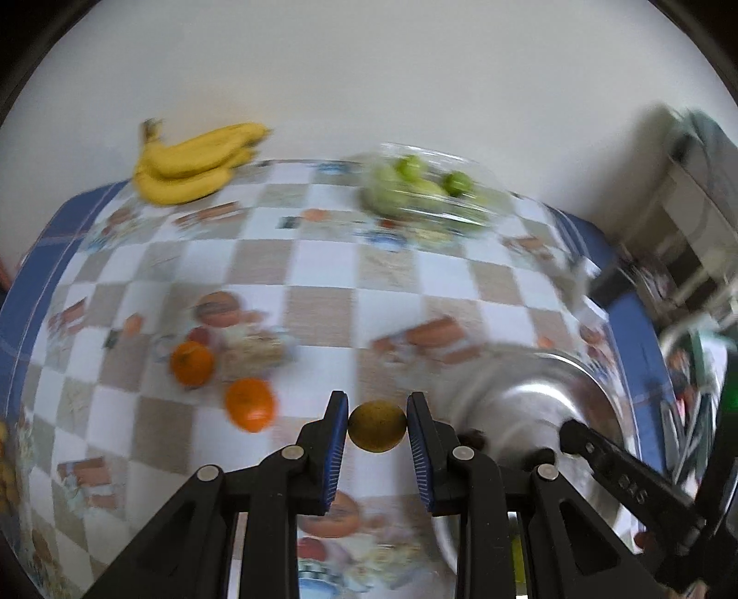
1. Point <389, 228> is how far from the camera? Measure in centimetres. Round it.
Looks like 32 cm.
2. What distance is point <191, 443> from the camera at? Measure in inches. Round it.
It's roughly 7 in from the lens.
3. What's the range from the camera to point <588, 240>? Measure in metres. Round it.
Looks like 0.43 m.
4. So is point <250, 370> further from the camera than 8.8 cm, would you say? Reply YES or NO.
YES
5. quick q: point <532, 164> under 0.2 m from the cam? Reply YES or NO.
NO
